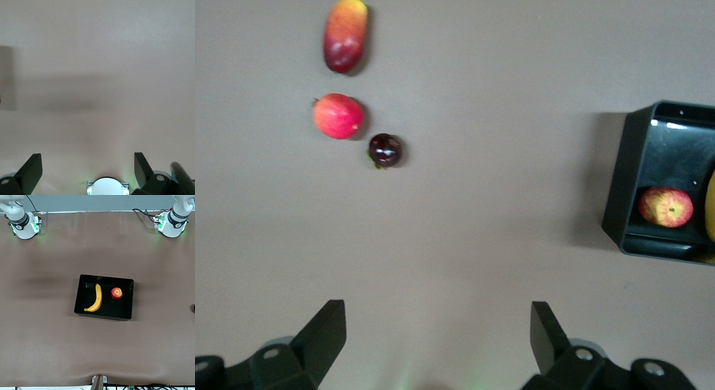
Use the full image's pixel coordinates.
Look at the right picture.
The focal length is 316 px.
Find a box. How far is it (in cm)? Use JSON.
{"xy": [630, 187], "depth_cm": 50.0}
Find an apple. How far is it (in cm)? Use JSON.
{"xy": [666, 207], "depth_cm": 52.0}
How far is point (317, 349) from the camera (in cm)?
12.1
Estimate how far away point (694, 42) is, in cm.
53.0
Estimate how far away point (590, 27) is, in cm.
53.3
